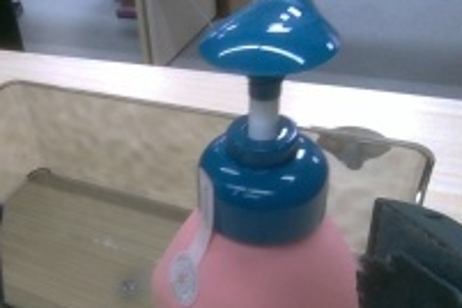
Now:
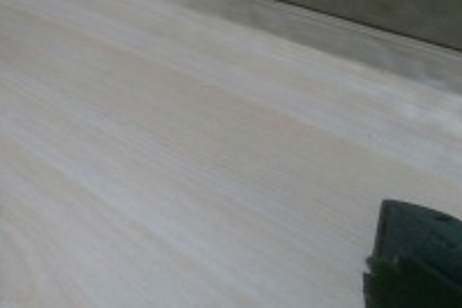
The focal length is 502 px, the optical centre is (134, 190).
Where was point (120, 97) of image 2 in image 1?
out of view
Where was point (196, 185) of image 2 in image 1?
out of view
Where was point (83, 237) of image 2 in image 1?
out of view
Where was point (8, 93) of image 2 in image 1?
out of view
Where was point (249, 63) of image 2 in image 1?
out of view
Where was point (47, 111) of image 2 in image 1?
out of view
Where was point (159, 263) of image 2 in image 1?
out of view
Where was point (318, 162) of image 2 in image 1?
out of view
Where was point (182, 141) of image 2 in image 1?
out of view
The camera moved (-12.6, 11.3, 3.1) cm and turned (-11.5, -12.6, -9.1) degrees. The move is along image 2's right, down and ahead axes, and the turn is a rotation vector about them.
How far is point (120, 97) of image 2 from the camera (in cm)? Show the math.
Same point in image 1: out of view, so can't triangulate
Estimated depth ≈ 24.3 cm
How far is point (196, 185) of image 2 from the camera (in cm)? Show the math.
Same point in image 1: out of view, so can't triangulate
Estimated depth ≈ 19.8 cm
